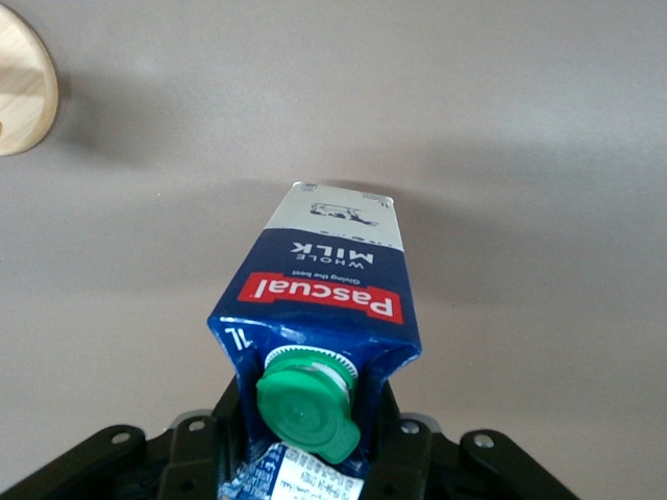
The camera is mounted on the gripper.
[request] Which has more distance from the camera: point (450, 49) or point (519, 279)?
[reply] point (519, 279)
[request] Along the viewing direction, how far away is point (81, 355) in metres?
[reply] 0.430 meters
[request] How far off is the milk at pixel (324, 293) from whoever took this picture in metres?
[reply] 0.139 meters
